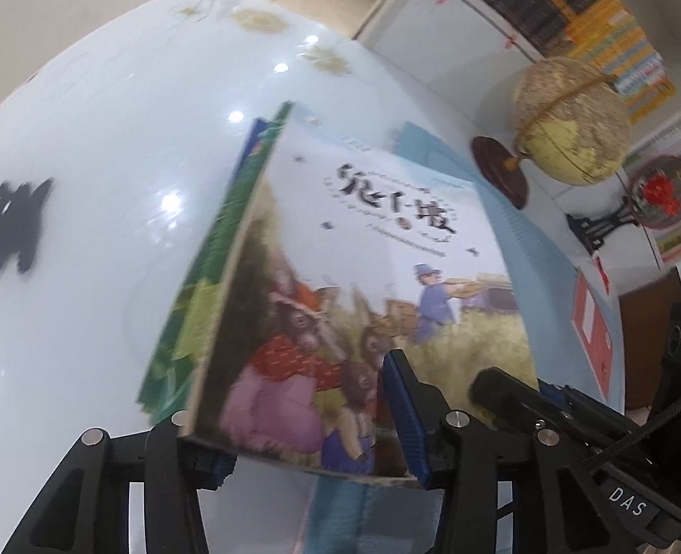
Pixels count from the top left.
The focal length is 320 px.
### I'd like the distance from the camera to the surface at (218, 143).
230 mm

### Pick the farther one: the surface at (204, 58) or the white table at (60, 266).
the surface at (204, 58)

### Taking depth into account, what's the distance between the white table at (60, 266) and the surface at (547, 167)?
522 mm

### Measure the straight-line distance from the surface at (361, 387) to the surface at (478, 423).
46 mm

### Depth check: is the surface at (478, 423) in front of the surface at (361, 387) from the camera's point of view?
yes

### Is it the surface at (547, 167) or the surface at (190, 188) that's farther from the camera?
the surface at (547, 167)

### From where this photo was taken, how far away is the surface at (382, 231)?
171 mm

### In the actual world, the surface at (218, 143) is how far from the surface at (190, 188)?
52 mm

